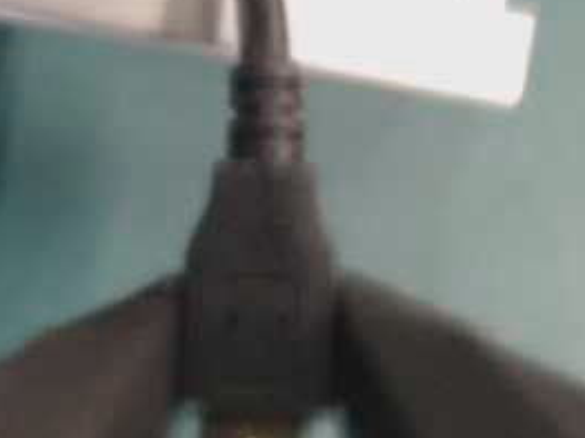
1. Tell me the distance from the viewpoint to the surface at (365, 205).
The surface at (365, 205) has a depth from the camera of 20.1 cm.
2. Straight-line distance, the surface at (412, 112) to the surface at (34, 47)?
The direct distance between the surface at (412, 112) and the surface at (34, 47) works out to 5.4 cm.
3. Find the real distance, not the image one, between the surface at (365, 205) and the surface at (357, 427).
From the surface at (365, 205) to the surface at (357, 427) it is 6.3 cm.
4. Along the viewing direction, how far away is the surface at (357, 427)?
The surface at (357, 427) appears at a camera distance of 14.2 cm.
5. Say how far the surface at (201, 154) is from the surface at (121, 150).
In the real scene, the surface at (201, 154) and the surface at (121, 150) are separated by 1.1 cm, point to point.
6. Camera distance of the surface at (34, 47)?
The z-distance from the camera to the surface at (34, 47) is 18.4 cm.
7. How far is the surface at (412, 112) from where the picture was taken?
Relative to the camera, the surface at (412, 112) sits at a depth of 20.2 cm.
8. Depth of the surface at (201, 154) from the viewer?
In camera coordinates, the surface at (201, 154) has a depth of 19.3 cm.
